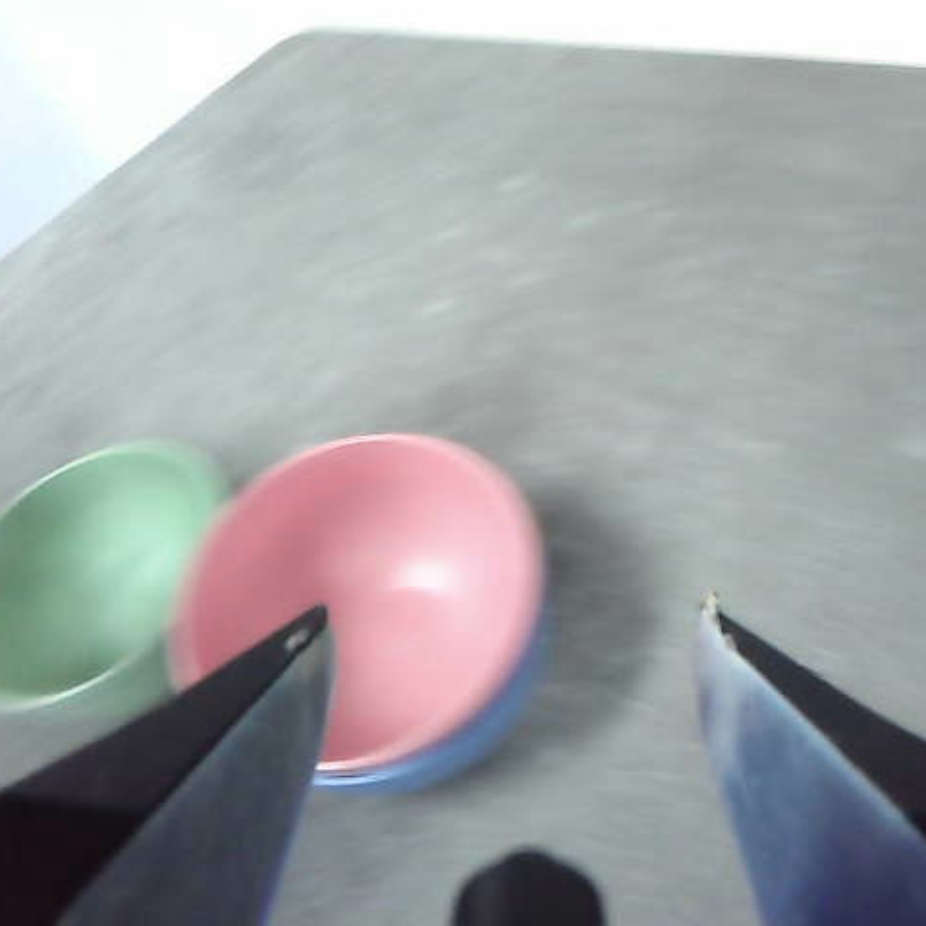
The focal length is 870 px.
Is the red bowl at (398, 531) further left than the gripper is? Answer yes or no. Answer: Yes.
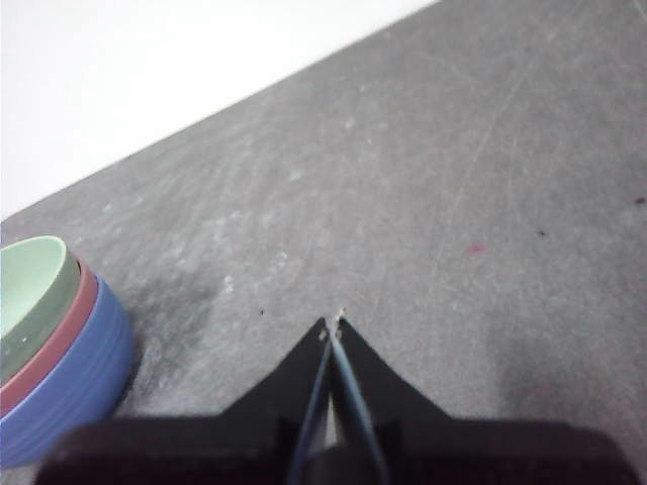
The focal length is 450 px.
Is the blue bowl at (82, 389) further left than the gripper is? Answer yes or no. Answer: Yes.
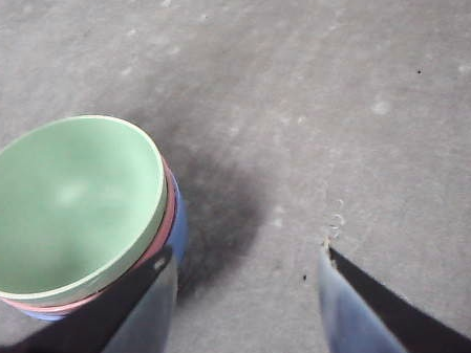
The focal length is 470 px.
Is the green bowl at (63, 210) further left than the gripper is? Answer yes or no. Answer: Yes.
